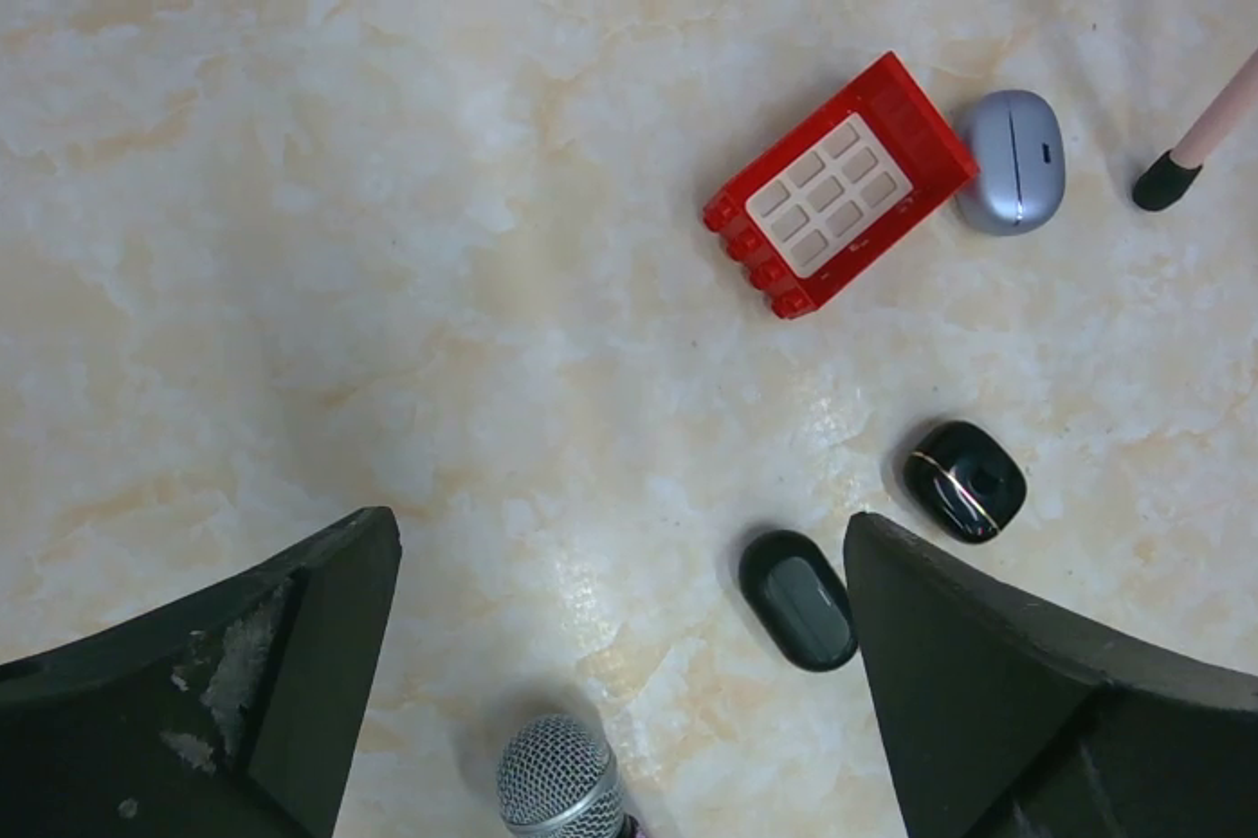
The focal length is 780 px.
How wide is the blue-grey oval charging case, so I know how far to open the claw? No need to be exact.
0.04 m
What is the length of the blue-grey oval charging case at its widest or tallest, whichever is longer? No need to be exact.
0.06 m
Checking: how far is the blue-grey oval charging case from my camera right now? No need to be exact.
0.34 m
